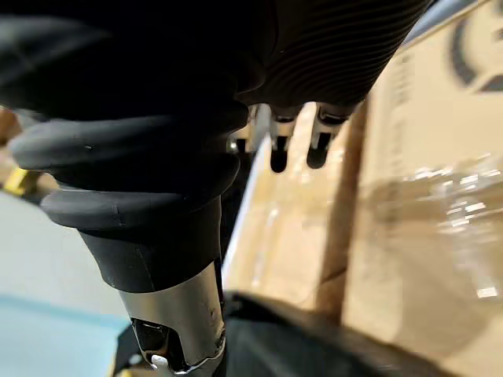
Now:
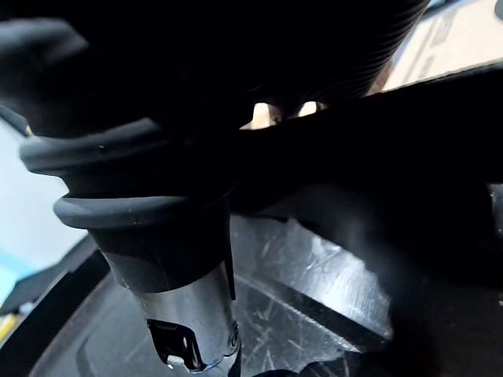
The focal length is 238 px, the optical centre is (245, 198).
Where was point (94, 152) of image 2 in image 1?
on the gripper
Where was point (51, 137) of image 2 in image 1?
on the gripper
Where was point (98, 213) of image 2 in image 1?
on the gripper
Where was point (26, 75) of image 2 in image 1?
on the gripper
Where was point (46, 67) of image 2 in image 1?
on the gripper
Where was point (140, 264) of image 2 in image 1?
on the gripper
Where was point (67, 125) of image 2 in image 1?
on the gripper
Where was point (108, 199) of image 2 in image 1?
on the gripper
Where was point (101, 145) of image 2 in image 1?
on the gripper
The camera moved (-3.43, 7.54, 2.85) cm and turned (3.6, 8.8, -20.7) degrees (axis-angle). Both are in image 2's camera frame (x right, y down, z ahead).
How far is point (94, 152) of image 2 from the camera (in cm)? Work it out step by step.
In image 1: it moves with the camera, so can't triangulate
Depth by eye: about 5.5 cm
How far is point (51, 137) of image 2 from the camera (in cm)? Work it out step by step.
In image 1: it moves with the camera, so can't triangulate
Depth by eye: about 5.7 cm
